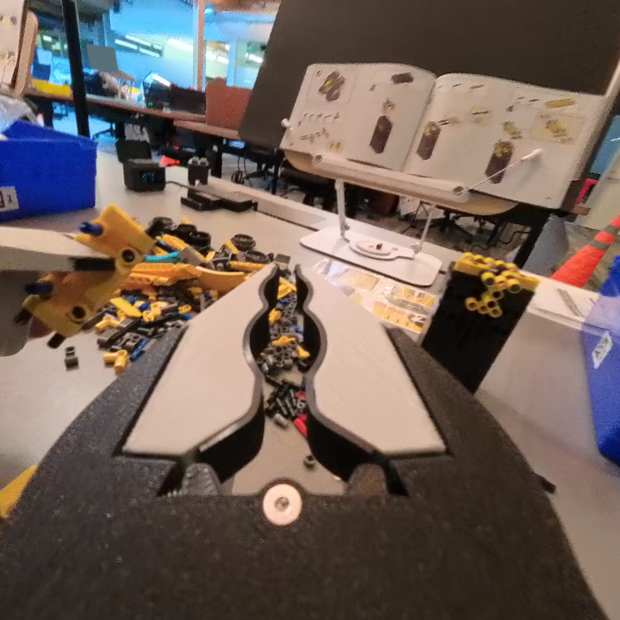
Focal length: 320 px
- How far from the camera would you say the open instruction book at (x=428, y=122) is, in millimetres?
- approx. 416 millimetres
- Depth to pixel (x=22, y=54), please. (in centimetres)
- approx. 88.2 centimetres
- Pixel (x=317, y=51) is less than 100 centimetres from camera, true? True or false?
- true
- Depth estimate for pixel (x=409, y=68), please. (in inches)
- approx. 16.3 inches
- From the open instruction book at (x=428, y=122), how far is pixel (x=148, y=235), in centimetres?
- approx. 41.2 centimetres
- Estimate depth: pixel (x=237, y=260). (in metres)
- approx. 0.414 metres
